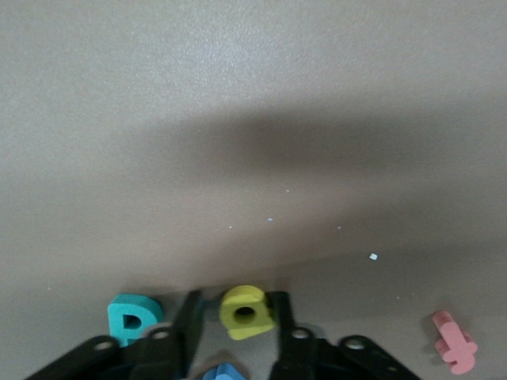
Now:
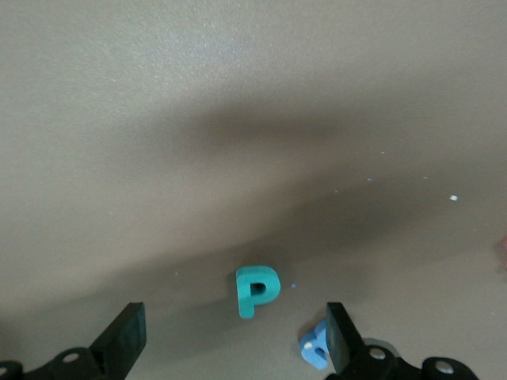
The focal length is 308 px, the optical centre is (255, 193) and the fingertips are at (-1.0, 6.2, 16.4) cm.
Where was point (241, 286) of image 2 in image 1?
[113, 315]
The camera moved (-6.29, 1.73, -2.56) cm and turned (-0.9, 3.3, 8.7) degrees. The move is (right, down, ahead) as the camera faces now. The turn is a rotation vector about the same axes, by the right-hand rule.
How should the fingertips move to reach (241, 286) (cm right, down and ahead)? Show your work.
Match in image 1: (113, 315)
Lens distortion: small
Corrected for the turn = (113, 315) rotated by (0.9, -3.3, -8.7) degrees = (112, 334)
Disparity in x = 112 − 241 = -129 px
Pixels from centre = 112 − 255 = -143 px
Depth = (focal length × move right − pixels from centre × move ahead) ÷ disparity = (308 × (-6.29) − (-143) × (-2.56)) ÷ (-129) = (-1937.32 − 366.08) ÷ (-129) = -2303.4 ÷ (-129) = 17.9 cm
Right of the camera = (x − centre x) × depth ÷ focal length = (241 − 255) × 17.9 ÷ 308 = -0.8 cm
Down from the camera = (y − centre y) × depth ÷ focal length = (286 − 193) × 17.9 ÷ 308 = 5.4 cm
Offset = (right, down, depth) − fingertips = (-0.8, 5.4, 17.9) − (-1.0, 6.2, 16.4) = (0.2, -0.8, 1.5) cm
Between the fingers? no
